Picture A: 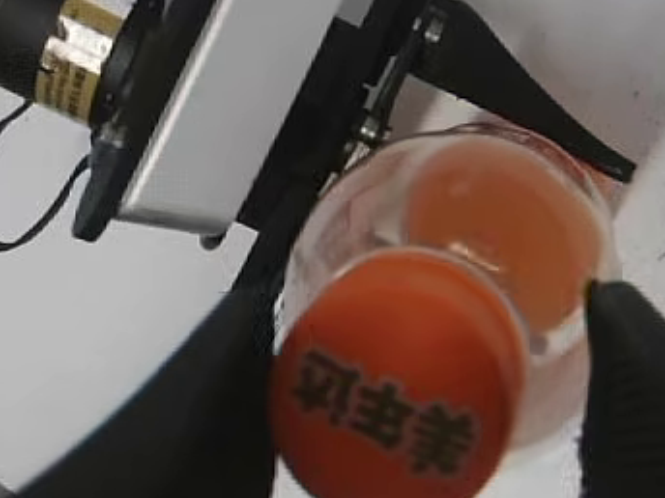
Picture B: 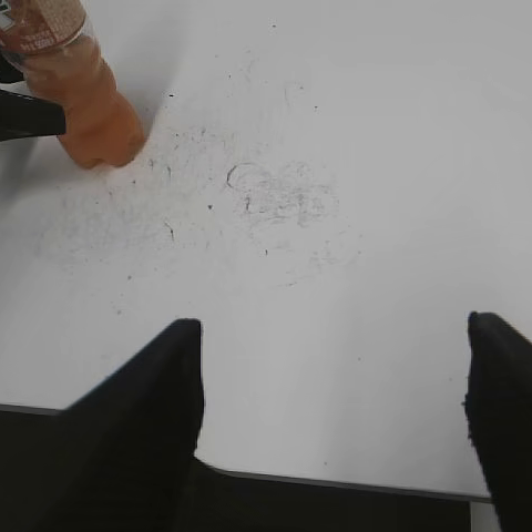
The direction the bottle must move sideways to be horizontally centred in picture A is left.
